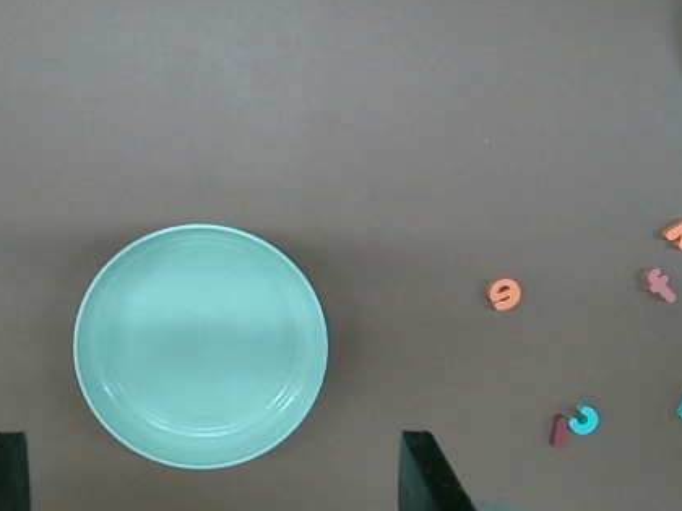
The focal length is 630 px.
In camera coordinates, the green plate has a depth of 514 millimetres.
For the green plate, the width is 198 millimetres.
